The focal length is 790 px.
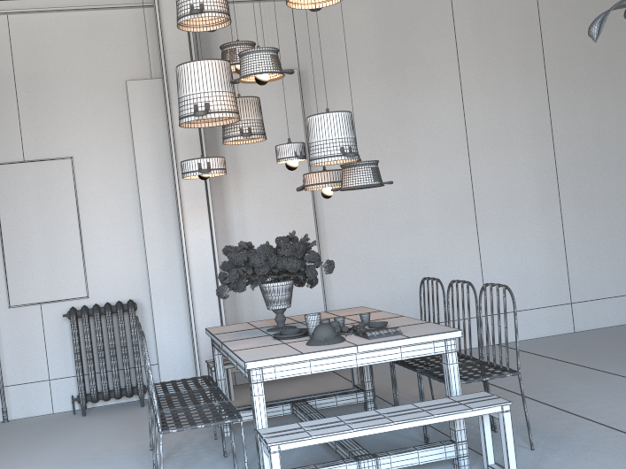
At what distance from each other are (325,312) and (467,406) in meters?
2.14

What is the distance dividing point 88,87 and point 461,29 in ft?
12.7

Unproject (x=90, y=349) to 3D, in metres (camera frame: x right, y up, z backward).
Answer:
(-1.99, -1.03, -6.98)

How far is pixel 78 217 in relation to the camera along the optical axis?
7264 mm

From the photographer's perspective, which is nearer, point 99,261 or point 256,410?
point 256,410

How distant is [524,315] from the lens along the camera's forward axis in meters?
8.42

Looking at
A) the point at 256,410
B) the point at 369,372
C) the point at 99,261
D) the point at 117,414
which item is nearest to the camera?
the point at 256,410

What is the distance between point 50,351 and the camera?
7.21 metres

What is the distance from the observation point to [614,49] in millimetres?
8744

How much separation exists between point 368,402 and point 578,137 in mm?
4265

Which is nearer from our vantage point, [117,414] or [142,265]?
[117,414]

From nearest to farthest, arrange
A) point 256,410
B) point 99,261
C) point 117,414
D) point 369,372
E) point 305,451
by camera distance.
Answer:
1. point 256,410
2. point 305,451
3. point 369,372
4. point 117,414
5. point 99,261

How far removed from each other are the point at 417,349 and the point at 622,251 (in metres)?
5.18

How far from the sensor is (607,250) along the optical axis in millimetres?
8682

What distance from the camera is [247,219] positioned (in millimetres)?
7519

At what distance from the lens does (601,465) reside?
4.30m

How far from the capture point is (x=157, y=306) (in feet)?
23.9

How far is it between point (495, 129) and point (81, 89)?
4252mm

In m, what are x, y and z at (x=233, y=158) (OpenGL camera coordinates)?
(-0.76, 0.73, -7.49)

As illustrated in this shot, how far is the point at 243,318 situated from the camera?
295 inches

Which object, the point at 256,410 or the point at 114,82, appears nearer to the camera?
the point at 256,410

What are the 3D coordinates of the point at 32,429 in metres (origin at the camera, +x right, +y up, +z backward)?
(-2.40, -1.67, -6.63)

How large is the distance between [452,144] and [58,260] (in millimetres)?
4130
